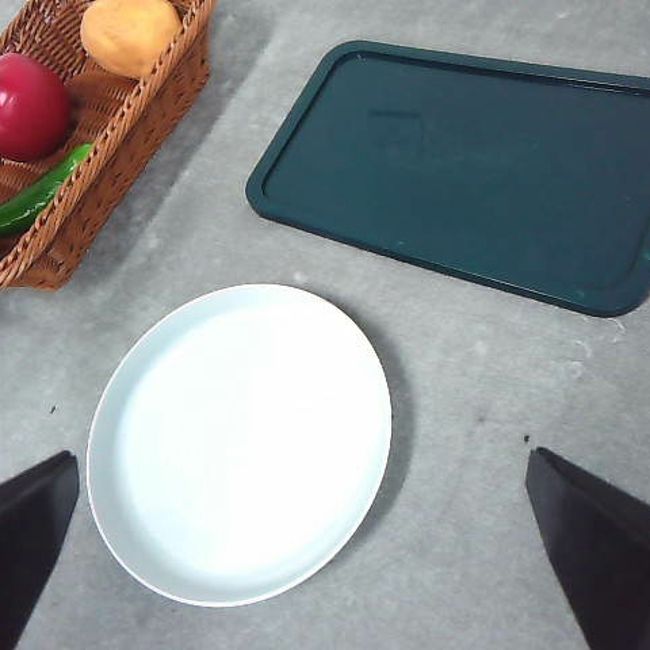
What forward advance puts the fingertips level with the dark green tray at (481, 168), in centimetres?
29.5 cm
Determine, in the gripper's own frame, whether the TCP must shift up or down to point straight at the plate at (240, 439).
down
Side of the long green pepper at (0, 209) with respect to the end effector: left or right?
left
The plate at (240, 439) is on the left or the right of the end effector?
left
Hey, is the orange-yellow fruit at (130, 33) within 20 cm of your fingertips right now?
no
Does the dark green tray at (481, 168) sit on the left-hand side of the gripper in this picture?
no
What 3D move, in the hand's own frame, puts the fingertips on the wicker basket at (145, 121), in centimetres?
left by 11.7 cm / up by 4.7 cm / forward by 37.9 cm
